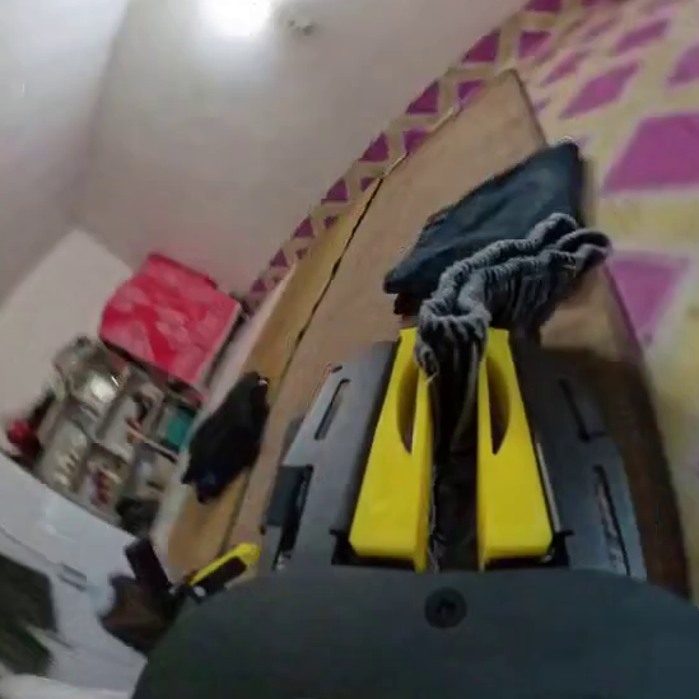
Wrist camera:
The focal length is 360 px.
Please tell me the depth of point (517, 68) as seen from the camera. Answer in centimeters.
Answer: Somewhere near 115.3 cm.
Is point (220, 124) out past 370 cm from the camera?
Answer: nope
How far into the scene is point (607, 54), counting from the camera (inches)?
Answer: Approximately 21.9 in.
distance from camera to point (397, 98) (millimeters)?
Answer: Looks like 1678 mm.
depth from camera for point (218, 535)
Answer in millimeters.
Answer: I'd say 937 mm.
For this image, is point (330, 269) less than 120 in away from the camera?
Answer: yep
